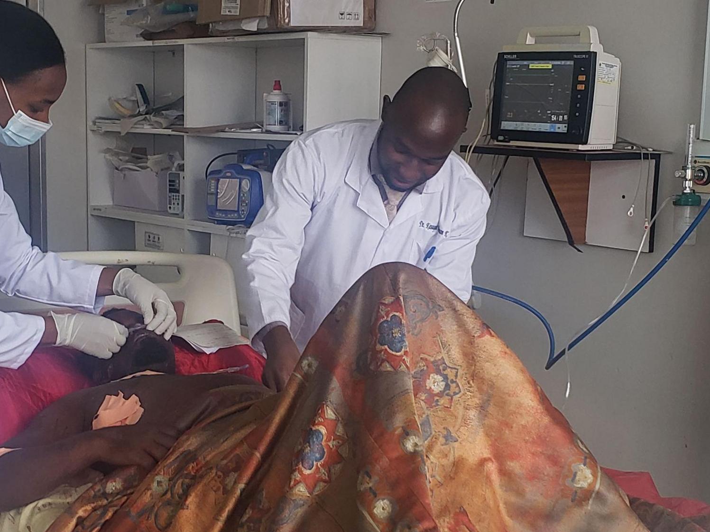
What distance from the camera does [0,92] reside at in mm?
1727

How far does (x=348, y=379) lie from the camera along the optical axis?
131 cm

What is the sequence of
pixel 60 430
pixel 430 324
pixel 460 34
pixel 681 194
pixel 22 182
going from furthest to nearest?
1. pixel 22 182
2. pixel 460 34
3. pixel 681 194
4. pixel 60 430
5. pixel 430 324

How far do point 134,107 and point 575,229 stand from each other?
198 cm

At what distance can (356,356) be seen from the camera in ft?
4.36

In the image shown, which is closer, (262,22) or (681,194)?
(681,194)

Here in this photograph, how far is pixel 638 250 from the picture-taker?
2574 millimetres

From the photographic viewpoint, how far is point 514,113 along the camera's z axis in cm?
258

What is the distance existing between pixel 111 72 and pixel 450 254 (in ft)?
7.13

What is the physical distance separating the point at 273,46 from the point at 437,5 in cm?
79

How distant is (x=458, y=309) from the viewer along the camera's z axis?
4.55ft

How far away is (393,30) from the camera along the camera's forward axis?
10.4 feet

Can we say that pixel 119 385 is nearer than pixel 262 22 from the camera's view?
Yes

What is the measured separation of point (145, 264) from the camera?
8.52 feet

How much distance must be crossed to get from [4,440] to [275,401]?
587 mm

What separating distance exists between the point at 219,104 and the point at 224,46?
8.0 inches

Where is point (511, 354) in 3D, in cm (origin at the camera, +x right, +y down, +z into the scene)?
(20, 12, 137)

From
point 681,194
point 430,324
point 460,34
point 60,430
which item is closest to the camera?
point 430,324

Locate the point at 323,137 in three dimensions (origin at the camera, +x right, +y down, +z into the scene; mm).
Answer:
(-72, -288, 2325)

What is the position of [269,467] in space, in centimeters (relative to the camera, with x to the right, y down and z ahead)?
(-11, 26, 133)

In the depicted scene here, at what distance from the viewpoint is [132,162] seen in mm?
3957

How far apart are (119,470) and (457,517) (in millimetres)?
568

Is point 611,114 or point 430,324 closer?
point 430,324
